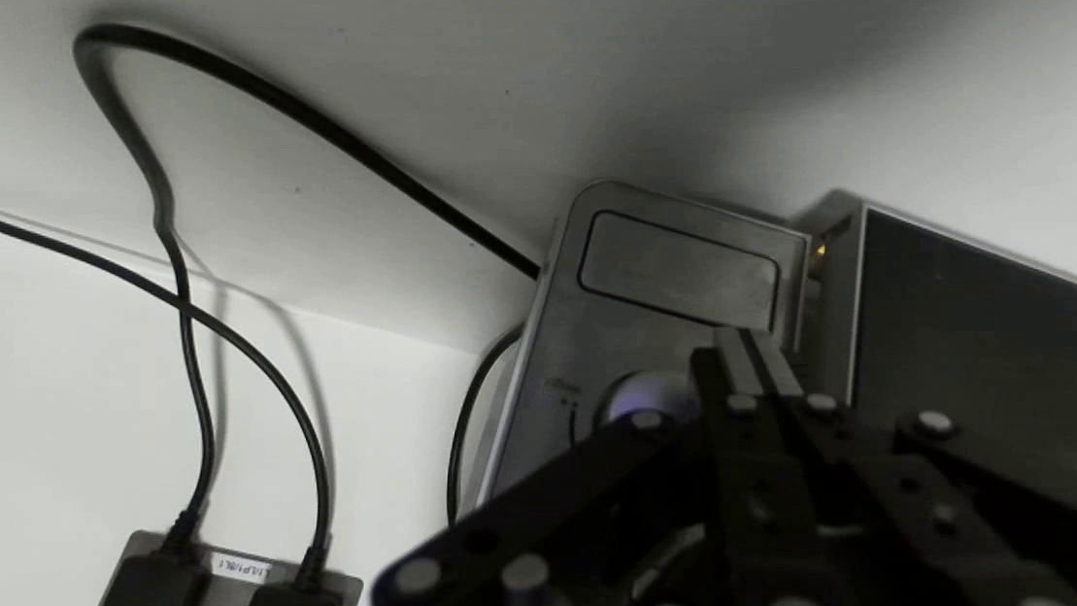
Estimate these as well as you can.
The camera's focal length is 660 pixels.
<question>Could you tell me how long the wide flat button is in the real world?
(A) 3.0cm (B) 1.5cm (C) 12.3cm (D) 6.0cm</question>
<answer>D</answer>
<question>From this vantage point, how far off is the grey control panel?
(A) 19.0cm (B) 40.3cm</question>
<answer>A</answer>
